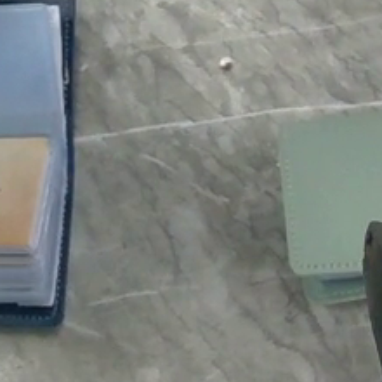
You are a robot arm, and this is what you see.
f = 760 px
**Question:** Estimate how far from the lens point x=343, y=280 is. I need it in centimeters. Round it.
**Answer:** 30 centimeters

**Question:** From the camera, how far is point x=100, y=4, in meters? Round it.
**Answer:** 0.37 meters

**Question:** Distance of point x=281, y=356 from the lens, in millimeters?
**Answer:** 319 millimeters

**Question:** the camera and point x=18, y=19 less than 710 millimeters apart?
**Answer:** yes

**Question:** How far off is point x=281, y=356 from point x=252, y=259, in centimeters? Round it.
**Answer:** 4 centimeters

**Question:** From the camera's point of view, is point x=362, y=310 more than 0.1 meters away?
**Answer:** yes

